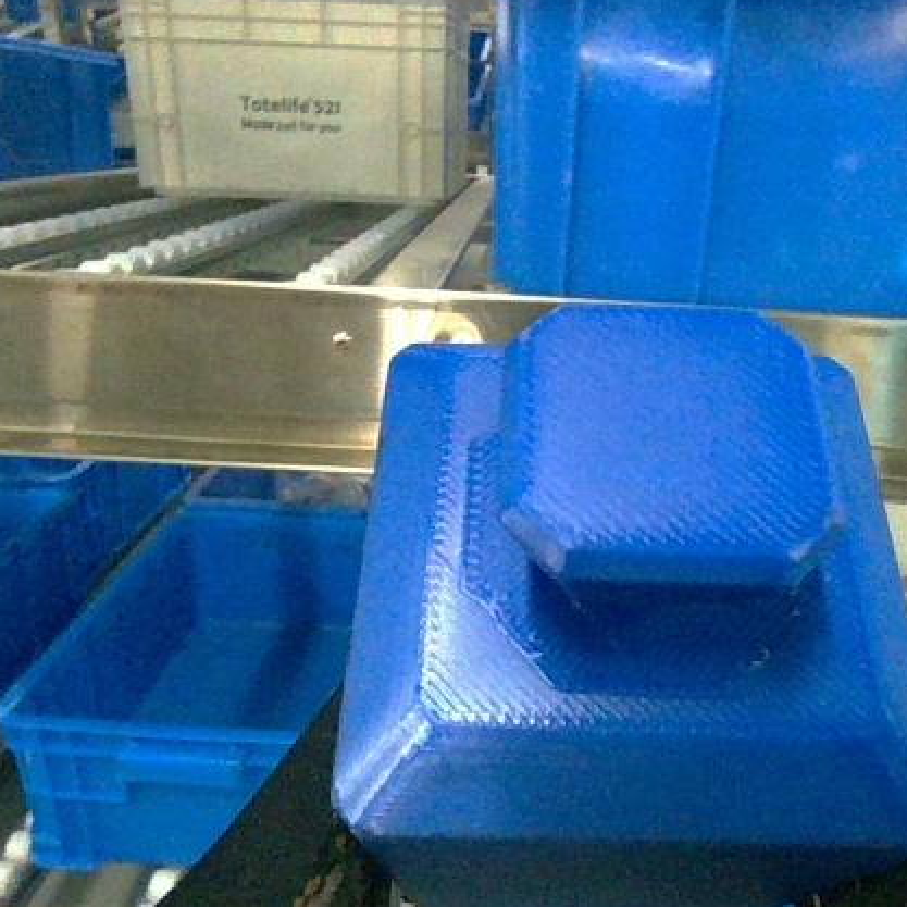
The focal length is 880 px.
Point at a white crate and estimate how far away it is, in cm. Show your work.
Location: (266, 92)
Edge pixels: (132, 90), (465, 102)
Size in the image = sqrt((465 - 132)^2 + (102 - 90)^2) = 333 px
Real size ≈ 37.6 cm
Distance from the camera = focal length * real size / size in the image = 880 * 37.6 / 333 = 99.4 cm
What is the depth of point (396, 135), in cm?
103.6
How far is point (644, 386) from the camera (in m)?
0.067
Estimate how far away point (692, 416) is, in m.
0.065
